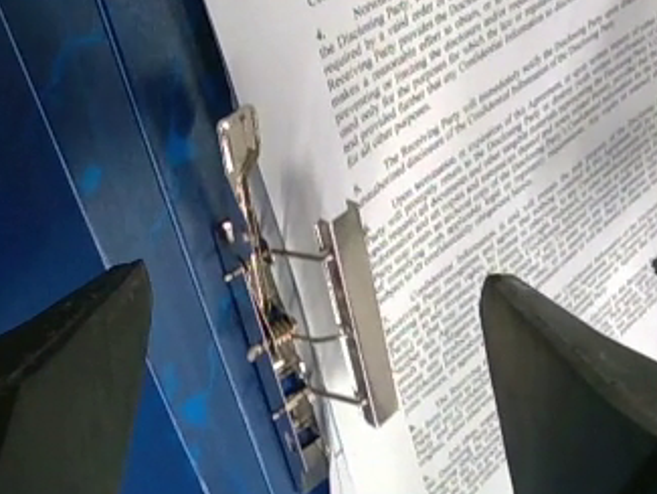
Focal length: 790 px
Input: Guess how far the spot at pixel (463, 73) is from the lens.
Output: 217 millimetres.
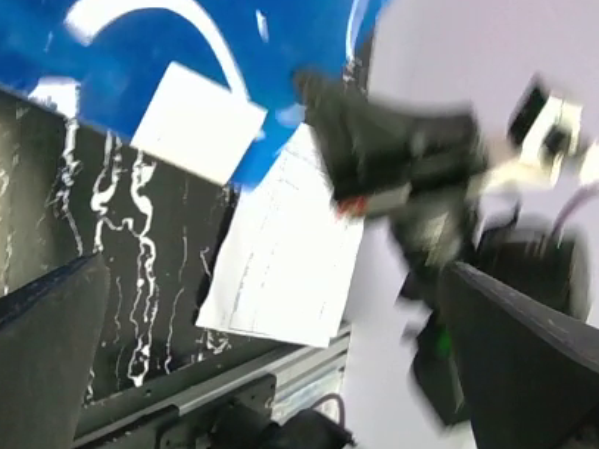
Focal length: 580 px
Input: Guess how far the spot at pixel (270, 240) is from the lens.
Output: 665 millimetres.
